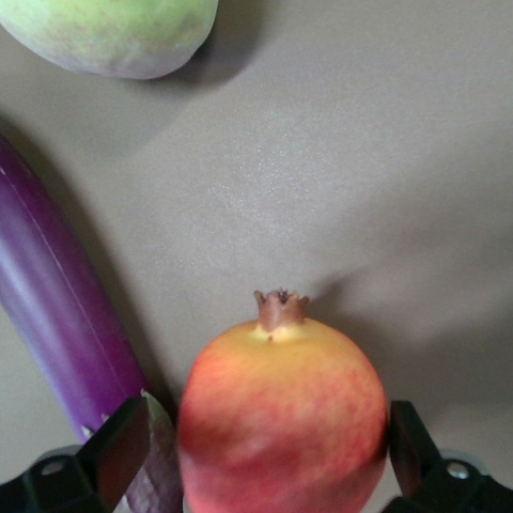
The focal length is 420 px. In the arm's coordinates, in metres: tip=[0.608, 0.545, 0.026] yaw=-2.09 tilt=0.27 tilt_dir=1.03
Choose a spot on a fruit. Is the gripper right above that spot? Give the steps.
Fruit: at (275, 422)
Where the gripper would land: (272, 408)
Offset right in the image ≈ 0.014 m
Offset up in the image ≈ 0.015 m, after correcting for the viewing angle (in raw pixels, the point is below the landing spot)
Image right, in the arm's axes = (cos(yaw), sin(yaw)) = (cos(-2.09), sin(-2.09)) = (-0.496, -0.868)
Image up, in the arm's axes = (-sin(yaw), cos(yaw)) = (0.868, -0.496)
Move = offset right × image right + offset up × image up = 0.014 × (-0.496, -0.868) + 0.015 × (0.868, -0.496) = (0.006, -0.020) m
Goal = tip + move = (0.608, 0.545) + (0.006, -0.020) = (0.614, 0.525) m
Length of the move = √(0.006² + (-0.020)²) = 0.021 m
Lined up (within 0.02 m)? 0.021 ≥ 0.02, so no
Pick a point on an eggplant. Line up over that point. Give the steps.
Eggplant: at (36, 288)
Where the gripper would land: (272, 408)
Offset right in the image ≈ -0.102 m
Offset up in the image ≈ 0.047 m
Image right, in the arm's axes = (cos(yaw), sin(yaw)) = (cos(-2.09), sin(-2.09)) = (-0.496, -0.868)
Image up, in the arm's axes = (-sin(yaw), cos(yaw)) = (0.868, -0.496)
Move = offset right × image right + offset up × image up = -0.102 × (-0.496, -0.868) + 0.047 × (0.868, -0.496) = (0.091, 0.065) m
Goal = tip + move = (0.608, 0.545) + (0.091, 0.065) = (0.699, 0.610) m
Length of the move = √(0.091² + 0.065²) = 0.112 m
Lined up before the move (within 0.02 m)? 0.112 ≥ 0.02, so no
